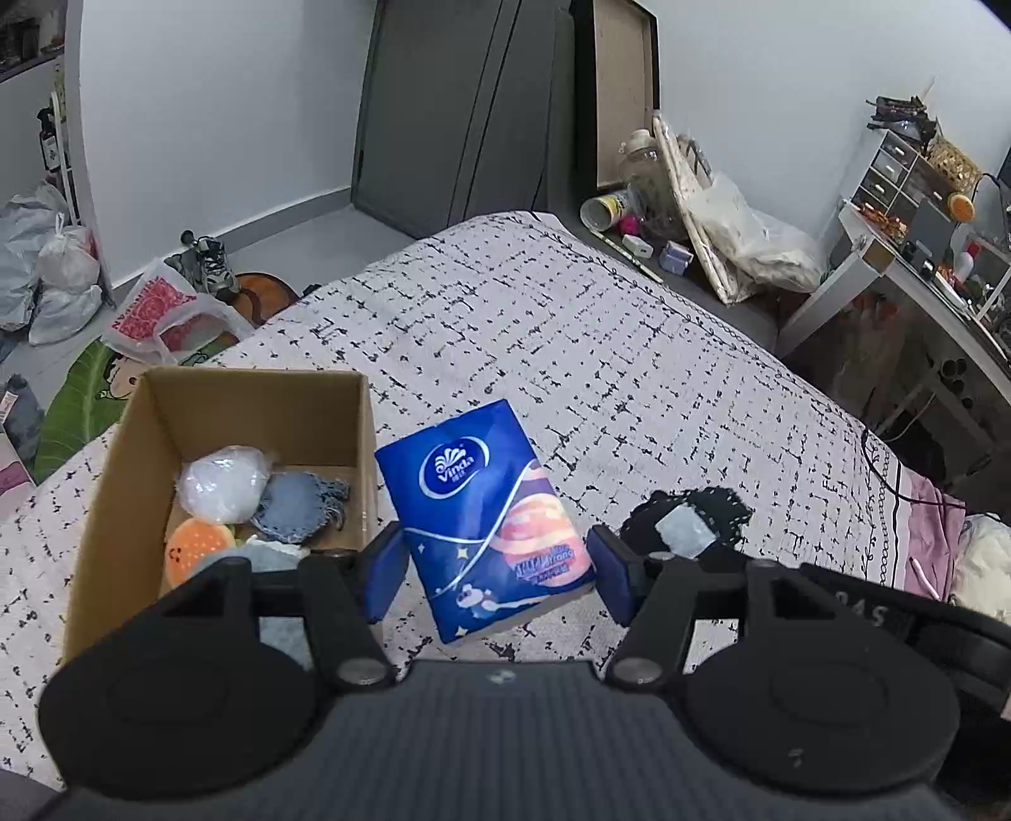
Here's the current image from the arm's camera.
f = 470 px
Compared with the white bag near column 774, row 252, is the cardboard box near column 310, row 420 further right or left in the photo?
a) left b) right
a)
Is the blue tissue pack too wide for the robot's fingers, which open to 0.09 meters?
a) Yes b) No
b)
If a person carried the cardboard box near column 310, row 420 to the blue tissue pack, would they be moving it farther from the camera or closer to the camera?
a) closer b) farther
a)
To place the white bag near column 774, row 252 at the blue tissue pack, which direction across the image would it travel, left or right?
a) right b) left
b)
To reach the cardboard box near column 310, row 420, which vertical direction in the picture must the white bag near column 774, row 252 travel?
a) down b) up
a)
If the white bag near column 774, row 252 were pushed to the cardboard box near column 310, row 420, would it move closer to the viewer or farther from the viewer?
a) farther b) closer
b)
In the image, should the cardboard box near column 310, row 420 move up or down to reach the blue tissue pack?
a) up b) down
b)
